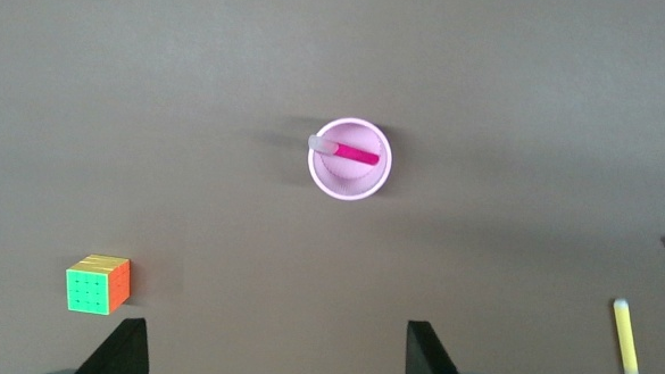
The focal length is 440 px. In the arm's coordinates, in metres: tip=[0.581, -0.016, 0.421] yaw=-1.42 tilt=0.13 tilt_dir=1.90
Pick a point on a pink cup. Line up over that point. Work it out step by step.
Pink cup: at (342, 179)
Where the gripper would land: (339, 192)
Offset right in the picture ≈ 0.005 m
Offset up in the picture ≈ 0.017 m
Picture right, in the arm's axes = (cos(yaw), sin(yaw)) = (cos(-1.42), sin(-1.42)) = (0.150, -0.989)
Picture up, in the arm's axes = (-sin(yaw), cos(yaw)) = (0.989, 0.150)
Move = offset right * picture right + offset up * picture up = 0.005 * (0.150, -0.989) + 0.017 * (0.989, 0.150) = (0.018, -0.002) m
New position = tip + move = (0.581, -0.016) + (0.018, -0.002) = (0.599, -0.018) m
Distance to move = sqrt(0.018^2 + (-0.002)^2) = 0.018 m
Already lined up (within 0.02 m)? 0.018 < 0.02, so yes
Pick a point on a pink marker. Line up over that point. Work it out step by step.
Pink marker: at (319, 144)
Where the gripper would land: (339, 192)
Offset right in the picture ≈ -0.013 m
Offset up in the picture ≈ 0.065 m
Picture right, in the arm's axes = (cos(yaw), sin(yaw)) = (cos(-1.42), sin(-1.42)) = (0.150, -0.989)
Picture up, in the arm's axes = (-sin(yaw), cos(yaw)) = (0.989, 0.150)
Move = offset right * picture right + offset up * picture up = -0.013 * (0.150, -0.989) + 0.065 * (0.989, 0.150) = (0.062, 0.023) m
New position = tip + move = (0.581, -0.016) + (0.062, 0.023) = (0.643, 0.007) m
Distance to move = sqrt(0.062^2 + 0.023^2) = 0.066 m
Already lined up (within 0.02 m)? 0.066 >= 0.02, so no
